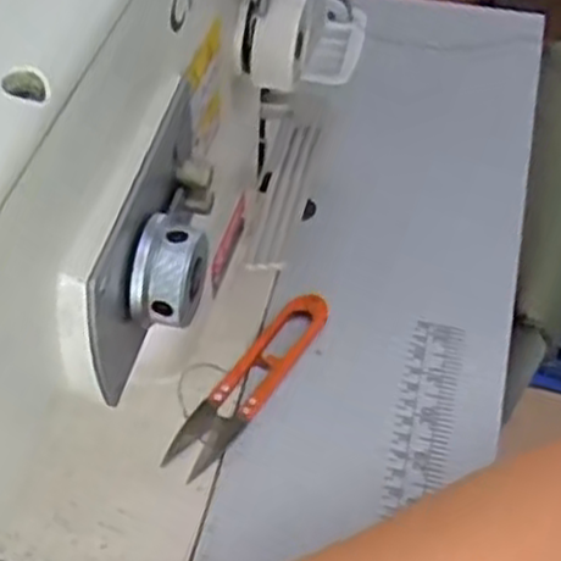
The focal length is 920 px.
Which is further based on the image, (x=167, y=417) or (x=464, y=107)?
(x=464, y=107)

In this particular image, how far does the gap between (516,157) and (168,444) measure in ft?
1.003

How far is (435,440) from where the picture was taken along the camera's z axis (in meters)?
0.437

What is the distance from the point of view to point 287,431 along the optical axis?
435mm

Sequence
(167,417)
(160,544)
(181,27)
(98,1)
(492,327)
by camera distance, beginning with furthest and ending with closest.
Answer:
(492,327) → (167,417) → (160,544) → (181,27) → (98,1)

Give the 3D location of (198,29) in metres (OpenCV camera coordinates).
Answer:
(-0.030, -0.090, 0.346)

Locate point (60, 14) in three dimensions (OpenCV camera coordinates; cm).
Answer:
(-6.3, -7.5, 27.1)

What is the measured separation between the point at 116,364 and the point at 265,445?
13.2cm

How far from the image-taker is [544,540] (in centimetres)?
32.4

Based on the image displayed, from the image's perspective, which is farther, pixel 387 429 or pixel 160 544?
pixel 387 429

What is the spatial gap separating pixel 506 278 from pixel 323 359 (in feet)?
0.454

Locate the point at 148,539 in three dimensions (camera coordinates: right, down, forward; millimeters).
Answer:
(-58, 114, 395)

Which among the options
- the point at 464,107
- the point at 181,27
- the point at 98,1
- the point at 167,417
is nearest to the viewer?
the point at 98,1

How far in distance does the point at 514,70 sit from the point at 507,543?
0.390 meters

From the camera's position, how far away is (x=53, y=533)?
0.394 meters

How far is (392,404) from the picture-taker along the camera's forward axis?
17.75 inches

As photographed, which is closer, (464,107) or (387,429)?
(387,429)

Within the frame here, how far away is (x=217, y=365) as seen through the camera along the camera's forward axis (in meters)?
0.463

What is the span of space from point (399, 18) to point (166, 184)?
1.203 feet

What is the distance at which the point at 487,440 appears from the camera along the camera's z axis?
0.438m

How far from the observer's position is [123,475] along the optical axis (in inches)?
16.39

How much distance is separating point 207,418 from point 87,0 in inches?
8.57

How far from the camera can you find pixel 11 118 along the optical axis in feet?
0.758
